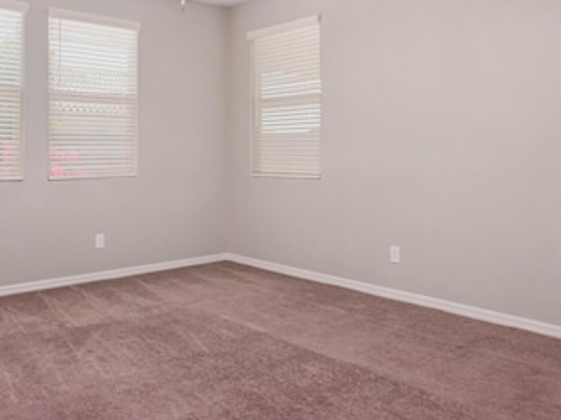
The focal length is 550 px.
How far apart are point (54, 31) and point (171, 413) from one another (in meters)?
3.38

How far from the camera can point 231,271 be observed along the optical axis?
535 cm

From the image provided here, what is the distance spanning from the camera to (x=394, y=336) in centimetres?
369

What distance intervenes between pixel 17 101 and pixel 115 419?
2877 mm

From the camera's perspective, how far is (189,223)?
5.56m

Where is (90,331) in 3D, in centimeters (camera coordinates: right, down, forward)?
(-121, 77, 347)

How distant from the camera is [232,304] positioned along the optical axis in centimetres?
426

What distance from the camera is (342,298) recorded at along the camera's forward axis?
4540 millimetres

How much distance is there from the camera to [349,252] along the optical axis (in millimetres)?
4879

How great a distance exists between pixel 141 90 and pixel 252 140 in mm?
1248

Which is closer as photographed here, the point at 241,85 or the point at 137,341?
the point at 137,341

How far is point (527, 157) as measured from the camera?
3875 mm

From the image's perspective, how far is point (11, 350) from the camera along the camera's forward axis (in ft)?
10.0

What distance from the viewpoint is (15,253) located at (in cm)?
424

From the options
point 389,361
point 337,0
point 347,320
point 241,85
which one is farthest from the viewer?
point 241,85

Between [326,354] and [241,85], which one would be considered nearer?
[326,354]

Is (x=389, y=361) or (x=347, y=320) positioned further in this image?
(x=347, y=320)

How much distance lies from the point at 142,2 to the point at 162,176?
1.68 metres

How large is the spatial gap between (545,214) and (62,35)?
3854 mm

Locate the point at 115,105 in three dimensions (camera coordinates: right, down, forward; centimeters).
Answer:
(-151, -96, 484)

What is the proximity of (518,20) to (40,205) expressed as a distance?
3.77 meters

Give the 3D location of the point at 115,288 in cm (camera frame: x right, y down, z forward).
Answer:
(-139, 65, 457)

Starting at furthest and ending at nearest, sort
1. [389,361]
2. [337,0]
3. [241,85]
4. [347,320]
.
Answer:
[241,85] → [337,0] → [347,320] → [389,361]
